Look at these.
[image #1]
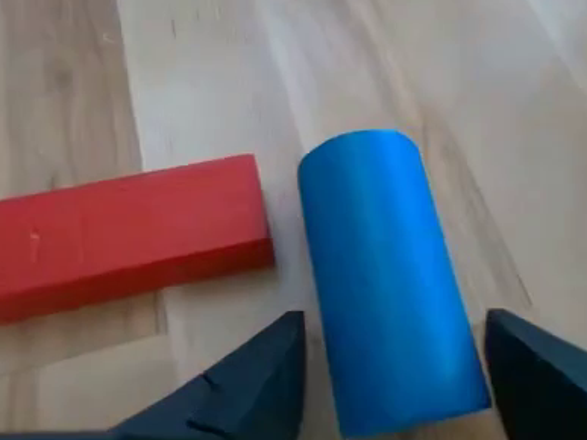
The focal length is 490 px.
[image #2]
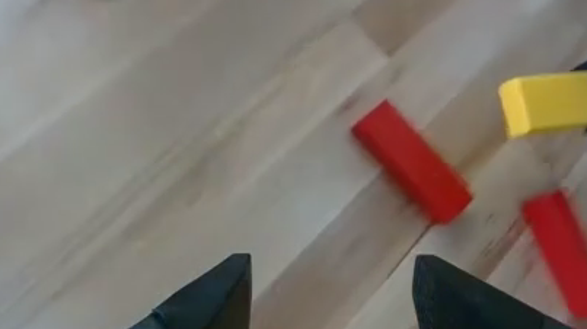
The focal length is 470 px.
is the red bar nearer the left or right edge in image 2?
Right
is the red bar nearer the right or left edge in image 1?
Left
